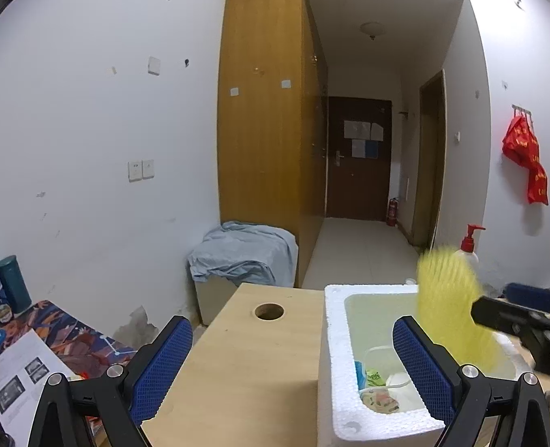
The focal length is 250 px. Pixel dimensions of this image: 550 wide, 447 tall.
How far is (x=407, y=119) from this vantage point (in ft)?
10.088

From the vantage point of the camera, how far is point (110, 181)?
0.840 metres

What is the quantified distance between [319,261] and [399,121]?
2.750 metres

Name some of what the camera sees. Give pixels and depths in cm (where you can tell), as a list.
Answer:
- white foam box [370,426]: 9.8 cm
- yellow foam net [450,305]

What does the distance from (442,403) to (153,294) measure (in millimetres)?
1290

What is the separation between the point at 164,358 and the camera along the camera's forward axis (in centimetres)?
7.7

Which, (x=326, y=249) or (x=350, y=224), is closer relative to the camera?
(x=326, y=249)

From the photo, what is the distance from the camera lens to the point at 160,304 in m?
1.167

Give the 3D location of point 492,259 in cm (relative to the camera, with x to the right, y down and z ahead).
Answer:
(152.3, 21.0, 124.5)

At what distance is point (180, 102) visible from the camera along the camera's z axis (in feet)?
3.990

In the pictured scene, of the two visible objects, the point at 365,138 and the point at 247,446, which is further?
the point at 365,138

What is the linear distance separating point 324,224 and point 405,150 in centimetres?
171.6

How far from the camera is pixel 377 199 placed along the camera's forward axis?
12.704 ft

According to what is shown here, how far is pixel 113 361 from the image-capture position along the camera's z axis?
0.311 m

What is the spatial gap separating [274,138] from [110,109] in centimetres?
104.3

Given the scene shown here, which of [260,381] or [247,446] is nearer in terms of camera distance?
[247,446]

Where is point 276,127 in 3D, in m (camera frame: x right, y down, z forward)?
(0.004, -0.632, 1.556)

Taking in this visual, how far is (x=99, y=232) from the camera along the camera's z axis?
0.802m
